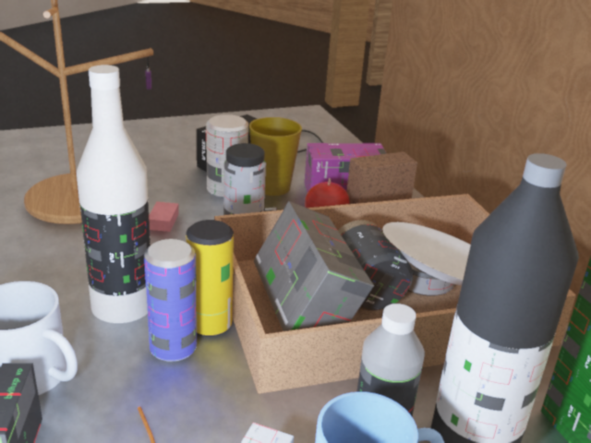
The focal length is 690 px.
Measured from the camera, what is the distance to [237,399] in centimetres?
72.9

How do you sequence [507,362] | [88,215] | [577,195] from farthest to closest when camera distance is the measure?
1. [577,195]
2. [88,215]
3. [507,362]

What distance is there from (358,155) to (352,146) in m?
0.04

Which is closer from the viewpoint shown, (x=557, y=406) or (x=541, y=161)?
(x=541, y=161)

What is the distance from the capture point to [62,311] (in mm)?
840

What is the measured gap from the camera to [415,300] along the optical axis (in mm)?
899

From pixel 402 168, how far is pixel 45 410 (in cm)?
60.5

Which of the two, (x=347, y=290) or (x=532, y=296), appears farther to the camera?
(x=347, y=290)

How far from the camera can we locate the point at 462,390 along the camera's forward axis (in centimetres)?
63.1

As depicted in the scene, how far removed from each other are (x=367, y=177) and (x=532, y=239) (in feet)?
1.61

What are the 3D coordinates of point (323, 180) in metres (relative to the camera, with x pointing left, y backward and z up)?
(-0.046, -1.115, 0.067)

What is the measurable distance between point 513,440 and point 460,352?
0.359ft

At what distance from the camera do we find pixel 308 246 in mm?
795

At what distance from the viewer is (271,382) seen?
735 mm

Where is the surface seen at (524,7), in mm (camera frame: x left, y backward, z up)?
(-369, -1108, 345)

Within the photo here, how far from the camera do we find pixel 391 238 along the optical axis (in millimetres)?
854

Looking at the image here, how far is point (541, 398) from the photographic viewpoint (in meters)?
0.76

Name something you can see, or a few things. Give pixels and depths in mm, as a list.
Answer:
- bottle (508,311): 570 mm
- jar (244,179): 971 mm
- box (380,178): 1037 mm
- cup (277,150): 1087 mm
